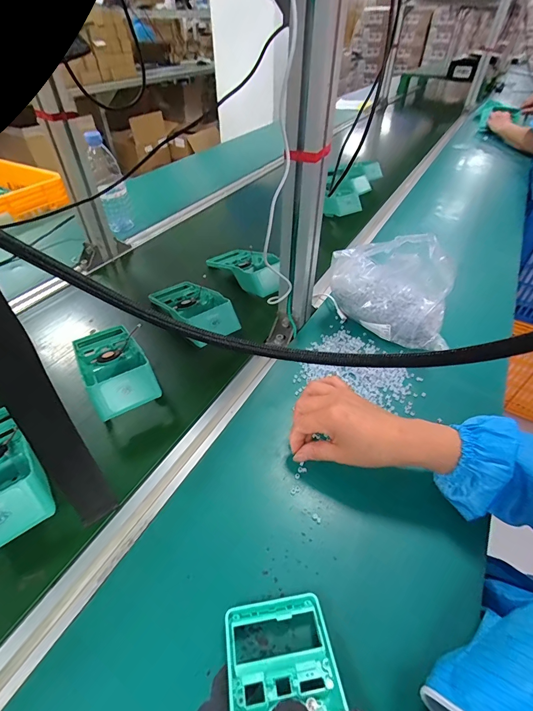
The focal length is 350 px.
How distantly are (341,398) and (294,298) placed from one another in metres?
0.203

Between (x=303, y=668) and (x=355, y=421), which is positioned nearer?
(x=303, y=668)

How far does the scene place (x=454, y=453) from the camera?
33.3 cm

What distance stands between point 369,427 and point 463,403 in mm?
206

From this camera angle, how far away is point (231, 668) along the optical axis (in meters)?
0.258

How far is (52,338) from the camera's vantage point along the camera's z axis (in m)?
0.565

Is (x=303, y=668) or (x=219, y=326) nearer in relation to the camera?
(x=303, y=668)

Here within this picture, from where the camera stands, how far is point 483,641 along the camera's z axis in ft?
0.692

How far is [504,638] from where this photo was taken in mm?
201

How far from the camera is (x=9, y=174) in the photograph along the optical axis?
1.077m

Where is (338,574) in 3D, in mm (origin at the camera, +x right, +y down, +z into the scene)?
(67, 204, 322)

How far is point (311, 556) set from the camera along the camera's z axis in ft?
1.089

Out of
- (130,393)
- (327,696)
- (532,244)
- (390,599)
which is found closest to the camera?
(327,696)

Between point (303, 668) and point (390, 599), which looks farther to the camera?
point (390, 599)

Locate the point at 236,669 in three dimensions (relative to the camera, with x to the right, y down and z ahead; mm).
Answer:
(-22, 234, 259)

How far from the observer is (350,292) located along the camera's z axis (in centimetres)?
53.6

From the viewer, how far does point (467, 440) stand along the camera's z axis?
33.5cm

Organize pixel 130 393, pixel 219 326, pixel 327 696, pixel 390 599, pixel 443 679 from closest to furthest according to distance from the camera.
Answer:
pixel 443 679 < pixel 327 696 < pixel 390 599 < pixel 130 393 < pixel 219 326

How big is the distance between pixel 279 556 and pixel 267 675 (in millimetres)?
87

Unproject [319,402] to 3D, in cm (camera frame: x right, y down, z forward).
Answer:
(5.8, 5.1, 37.6)

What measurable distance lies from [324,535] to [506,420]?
8.49 inches

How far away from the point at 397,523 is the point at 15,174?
1.379 meters

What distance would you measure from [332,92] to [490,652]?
0.470 m
